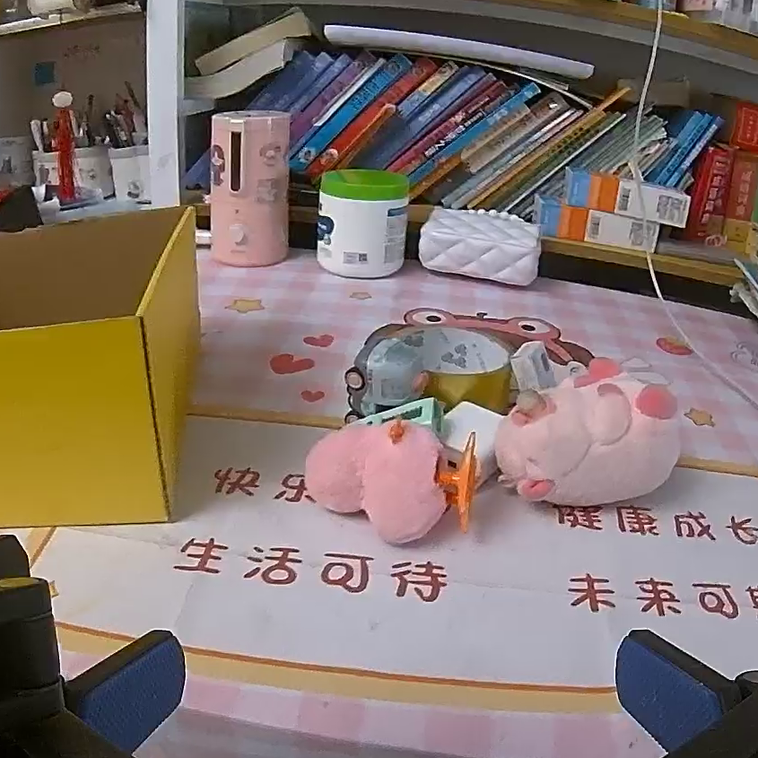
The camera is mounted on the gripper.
Relative to the pig plush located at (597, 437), is the green lid on the left or the right in the image?
left
Taking the white quilted pouch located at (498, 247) as the reference, is the pig plush farther or closer from the camera's point of view?
closer
Would the white quilted pouch have to shift to the right or to the left to be centred horizontally in the shot?
left
The pig plush is staying where it is; to get the green lid there, must it go farther from the camera or closer to it?
closer
